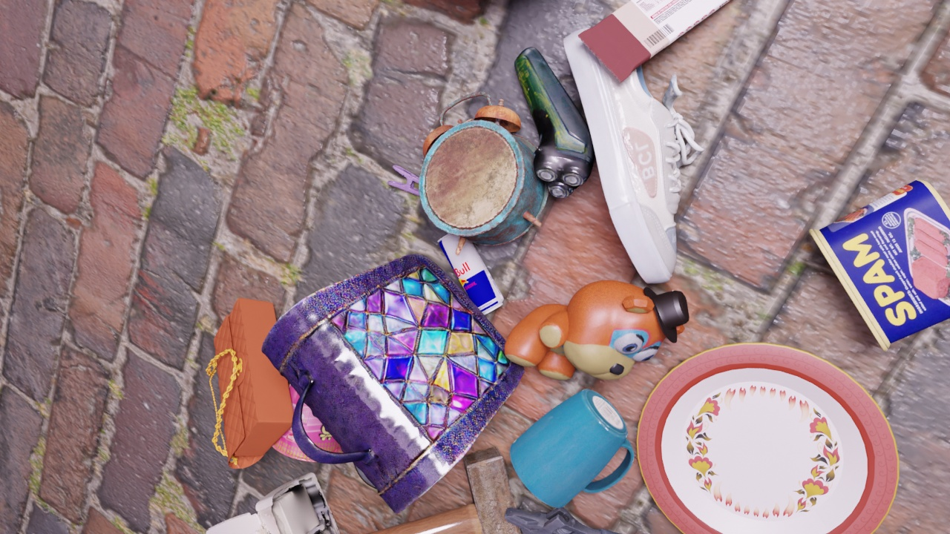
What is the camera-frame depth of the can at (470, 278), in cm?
73.2
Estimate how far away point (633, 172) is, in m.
0.566
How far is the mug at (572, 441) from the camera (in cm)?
70.5
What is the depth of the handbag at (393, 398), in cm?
67.6
